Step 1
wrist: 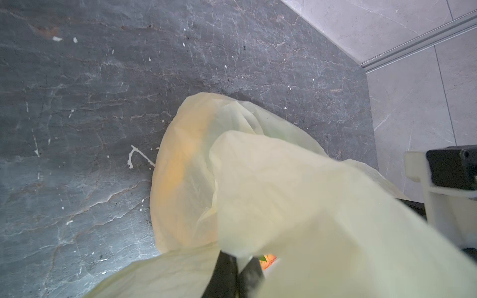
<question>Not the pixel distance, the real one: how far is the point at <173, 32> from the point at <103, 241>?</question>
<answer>26.2 centimeters</answer>
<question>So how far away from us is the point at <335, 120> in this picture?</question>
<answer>47.4 centimeters</answer>
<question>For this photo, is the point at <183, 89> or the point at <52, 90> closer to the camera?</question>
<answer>the point at <52, 90></answer>
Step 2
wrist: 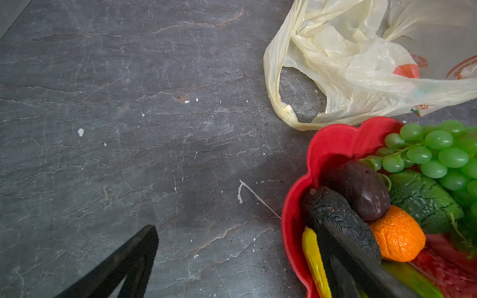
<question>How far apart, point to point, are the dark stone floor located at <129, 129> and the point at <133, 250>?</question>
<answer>17.6 centimeters</answer>
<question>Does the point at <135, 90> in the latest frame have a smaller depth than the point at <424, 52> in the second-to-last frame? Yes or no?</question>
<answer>yes</answer>
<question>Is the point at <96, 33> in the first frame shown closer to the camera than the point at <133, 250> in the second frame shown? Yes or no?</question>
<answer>no</answer>
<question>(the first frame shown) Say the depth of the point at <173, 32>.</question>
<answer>24.5 centimeters</answer>
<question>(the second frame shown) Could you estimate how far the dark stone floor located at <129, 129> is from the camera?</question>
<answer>21.1 centimeters</answer>
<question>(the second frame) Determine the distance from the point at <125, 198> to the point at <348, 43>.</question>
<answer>32.8 centimeters</answer>
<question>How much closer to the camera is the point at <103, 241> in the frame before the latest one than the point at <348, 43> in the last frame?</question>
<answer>4.9 centimeters</answer>
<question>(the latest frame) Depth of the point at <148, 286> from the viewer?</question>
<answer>15.7 centimeters</answer>
